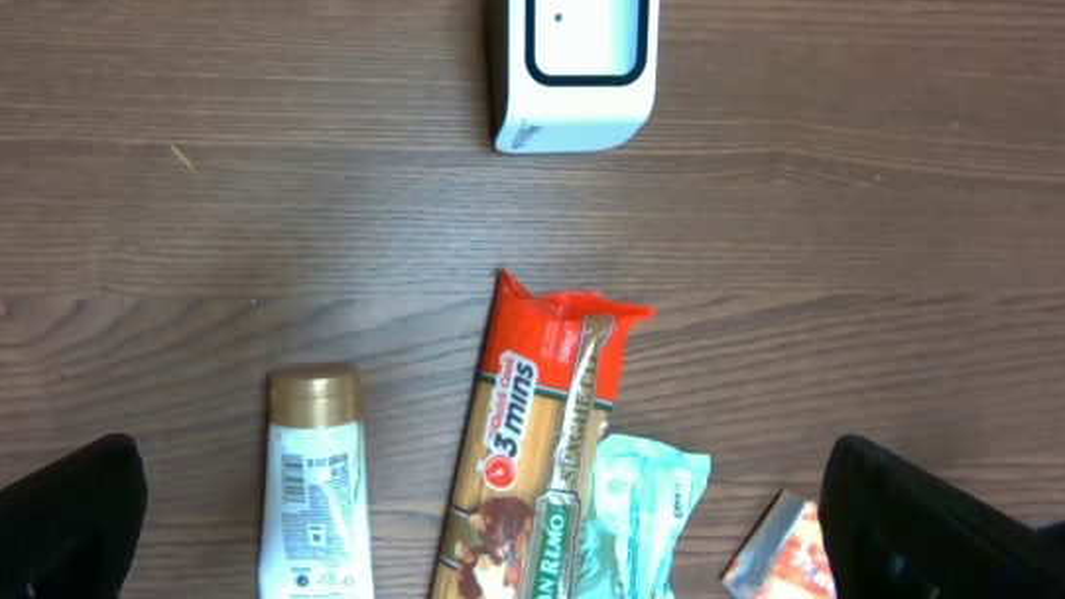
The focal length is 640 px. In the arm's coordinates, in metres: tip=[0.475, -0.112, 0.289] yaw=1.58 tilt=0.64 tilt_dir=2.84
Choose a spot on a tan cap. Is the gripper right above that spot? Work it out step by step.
Tan cap: pixel (315, 391)
Going straight down, the gripper lands at: (361, 374)
Error right in the image: about -0.025 m
Error up in the image: about -0.007 m
Image right, in the arm's axes = (cos(yaw), sin(yaw)) = (cos(1.58), sin(1.58)) = (-0.009, 1.000)
Image up, in the arm's axes = (-sin(yaw), cos(yaw)) = (-1.000, -0.009)
Move = error right * image right + error up * image up = -0.025 * (-0.009, 1.000) + (-0.007) * (-1.000, -0.009) = (0.007, -0.025) m
New position = tip + move = (0.475, -0.112) + (0.007, -0.025) = (0.482, -0.137) m
Distance to move = sqrt(0.007^2 + (-0.025)^2) = 0.026 m
Lined up (within 0.02 m)? 0.026 >= 0.02, so no
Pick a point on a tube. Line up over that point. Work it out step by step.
Tube: pixel (315, 531)
Going straight down, the gripper lands at: (361, 374)
Error right in the image: about -0.023 m
Error up in the image: about -0.079 m
Image right, in the arm's axes = (cos(yaw), sin(yaw)) = (cos(1.58), sin(1.58)) = (-0.009, 1.000)
Image up, in the arm's axes = (-sin(yaw), cos(yaw)) = (-1.000, -0.009)
Move = error right * image right + error up * image up = -0.023 * (-0.009, 1.000) + (-0.079) * (-1.000, -0.009) = (0.079, -0.022) m
New position = tip + move = (0.475, -0.112) + (0.079, -0.022) = (0.554, -0.134) m
Distance to move = sqrt(0.079^2 + (-0.022)^2) = 0.082 m
Lined up already (within 0.02 m)? 0.082 >= 0.02, so no
